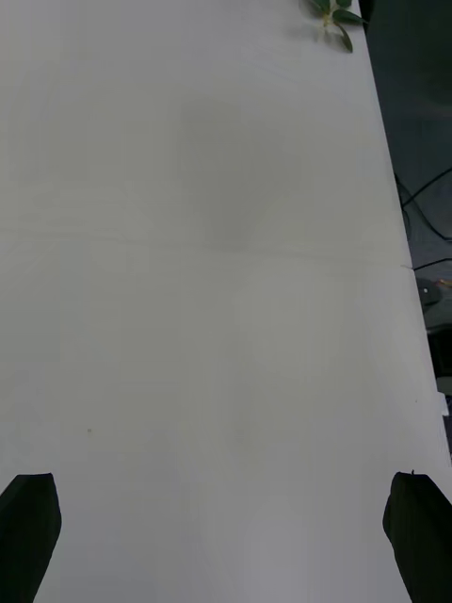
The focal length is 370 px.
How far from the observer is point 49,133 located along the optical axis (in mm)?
352

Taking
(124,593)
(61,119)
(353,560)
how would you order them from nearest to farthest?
(124,593), (353,560), (61,119)

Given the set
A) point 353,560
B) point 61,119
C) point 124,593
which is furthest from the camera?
point 61,119

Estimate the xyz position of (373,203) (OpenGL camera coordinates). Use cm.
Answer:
(16.0, 10.6, -39.3)

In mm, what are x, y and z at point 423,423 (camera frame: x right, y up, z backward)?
(171, -105, -315)

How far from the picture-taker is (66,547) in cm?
24.0

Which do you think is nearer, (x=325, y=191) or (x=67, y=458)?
(x=67, y=458)

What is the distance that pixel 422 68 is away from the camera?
67.57 inches

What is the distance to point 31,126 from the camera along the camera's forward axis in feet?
1.150

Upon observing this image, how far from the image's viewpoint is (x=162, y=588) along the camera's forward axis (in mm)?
241

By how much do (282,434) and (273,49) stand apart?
450mm

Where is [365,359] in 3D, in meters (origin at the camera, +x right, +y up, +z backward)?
(0.126, -0.051, -0.326)

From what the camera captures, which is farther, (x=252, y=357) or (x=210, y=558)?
(x=252, y=357)

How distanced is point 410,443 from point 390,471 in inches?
1.21

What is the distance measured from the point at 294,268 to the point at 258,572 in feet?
0.792

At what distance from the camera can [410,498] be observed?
0.295ft

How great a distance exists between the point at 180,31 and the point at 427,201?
1311 mm

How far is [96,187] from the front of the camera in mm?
339

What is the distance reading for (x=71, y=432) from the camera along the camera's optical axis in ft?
0.866

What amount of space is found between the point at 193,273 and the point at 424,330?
0.224 meters

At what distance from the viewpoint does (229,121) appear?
398mm

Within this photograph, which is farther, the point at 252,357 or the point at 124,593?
the point at 252,357

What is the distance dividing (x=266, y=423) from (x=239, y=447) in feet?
0.091
